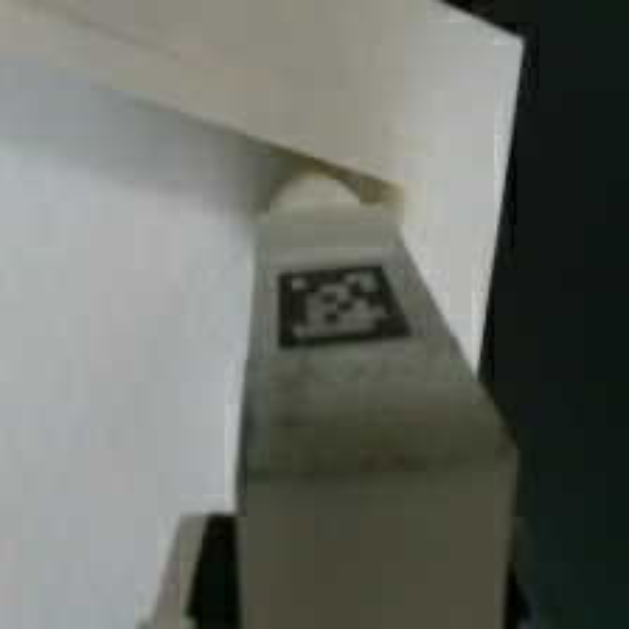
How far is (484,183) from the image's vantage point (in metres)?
0.116

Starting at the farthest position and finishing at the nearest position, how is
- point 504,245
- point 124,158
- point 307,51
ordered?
point 504,245 > point 124,158 > point 307,51

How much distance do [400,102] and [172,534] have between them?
4.10 inches

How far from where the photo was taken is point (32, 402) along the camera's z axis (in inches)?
5.26

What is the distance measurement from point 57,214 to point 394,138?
95mm

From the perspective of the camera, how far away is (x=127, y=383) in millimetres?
137

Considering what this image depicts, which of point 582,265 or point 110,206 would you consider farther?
point 582,265

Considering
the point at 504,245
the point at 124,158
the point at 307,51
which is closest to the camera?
the point at 307,51

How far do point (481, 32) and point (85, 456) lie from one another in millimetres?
133

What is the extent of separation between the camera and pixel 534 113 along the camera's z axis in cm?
14.5

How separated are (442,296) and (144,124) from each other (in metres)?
0.088

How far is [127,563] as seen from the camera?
14.5 centimetres

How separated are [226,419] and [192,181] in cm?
4.3

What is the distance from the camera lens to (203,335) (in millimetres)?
138

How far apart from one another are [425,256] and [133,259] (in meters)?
0.084

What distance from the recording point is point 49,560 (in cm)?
14.1

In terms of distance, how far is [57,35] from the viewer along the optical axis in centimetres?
9.6

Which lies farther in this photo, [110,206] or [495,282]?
[495,282]

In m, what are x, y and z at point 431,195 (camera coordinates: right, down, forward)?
(0.029, -0.017, 0.115)

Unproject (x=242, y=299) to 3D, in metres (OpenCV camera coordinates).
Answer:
(-0.024, -0.002, 0.138)

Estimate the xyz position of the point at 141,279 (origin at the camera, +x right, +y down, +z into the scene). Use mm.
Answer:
(-53, -5, 133)

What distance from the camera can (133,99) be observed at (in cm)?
12.6

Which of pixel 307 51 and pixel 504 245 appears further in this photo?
pixel 504 245
